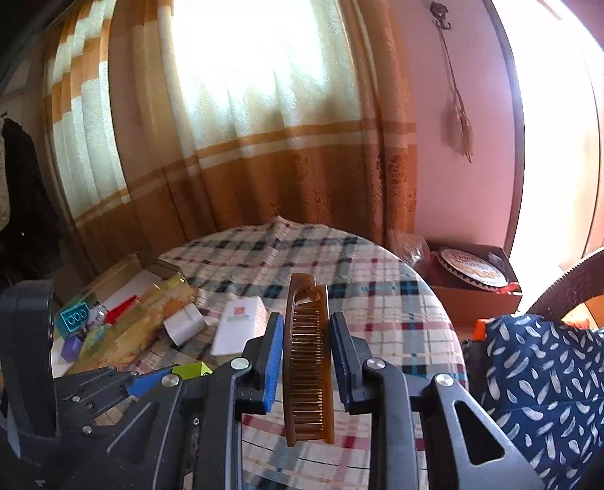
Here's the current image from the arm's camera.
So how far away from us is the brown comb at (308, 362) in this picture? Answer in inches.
Approximately 4.1in.
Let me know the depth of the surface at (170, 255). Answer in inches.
Approximately 16.7in.
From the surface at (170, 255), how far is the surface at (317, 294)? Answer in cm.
Approximately 41.1cm.
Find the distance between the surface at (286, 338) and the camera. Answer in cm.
Approximately 11.2cm.
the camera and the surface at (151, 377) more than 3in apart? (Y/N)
Y.
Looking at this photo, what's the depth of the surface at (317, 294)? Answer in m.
Approximately 0.133m.
